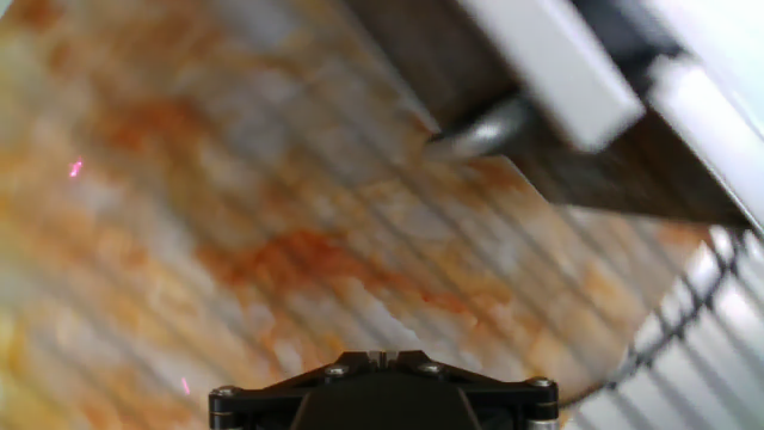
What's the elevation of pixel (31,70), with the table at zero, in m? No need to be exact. 0.00
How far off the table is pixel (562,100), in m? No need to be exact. 0.27
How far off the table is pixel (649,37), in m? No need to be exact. 0.27
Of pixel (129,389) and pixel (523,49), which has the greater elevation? pixel (523,49)
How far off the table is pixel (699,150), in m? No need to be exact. 0.27
